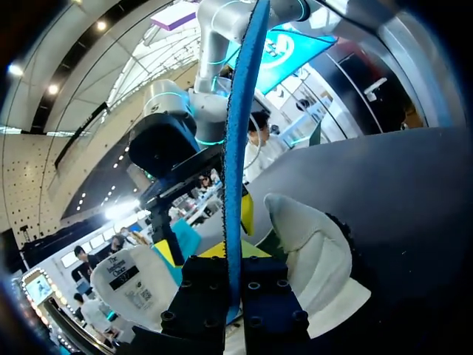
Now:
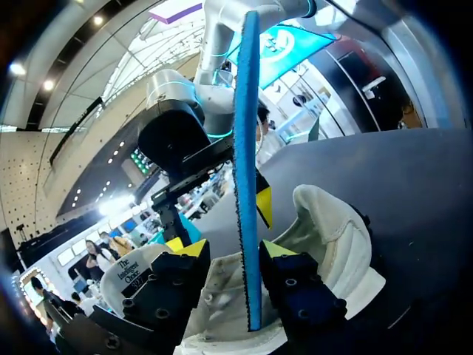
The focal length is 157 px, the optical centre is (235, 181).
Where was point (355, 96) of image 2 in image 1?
[357, 99]
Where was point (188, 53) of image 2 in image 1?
[192, 59]
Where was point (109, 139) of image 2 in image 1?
[113, 144]
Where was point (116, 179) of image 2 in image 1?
[121, 183]
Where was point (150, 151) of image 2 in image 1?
[139, 160]
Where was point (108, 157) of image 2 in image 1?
[113, 162]
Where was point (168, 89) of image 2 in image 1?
[163, 99]
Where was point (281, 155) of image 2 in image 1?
[282, 160]
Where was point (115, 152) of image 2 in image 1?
[120, 157]
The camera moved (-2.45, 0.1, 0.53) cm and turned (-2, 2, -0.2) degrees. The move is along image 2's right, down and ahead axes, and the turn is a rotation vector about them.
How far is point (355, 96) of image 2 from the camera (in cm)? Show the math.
In image 1: (357, 99)
Lens distortion: too large to triangulate
Depth: about 116.7 cm
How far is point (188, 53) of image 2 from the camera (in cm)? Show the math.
In image 1: (192, 59)
Lens distortion: too large to triangulate
Depth: about 394.1 cm
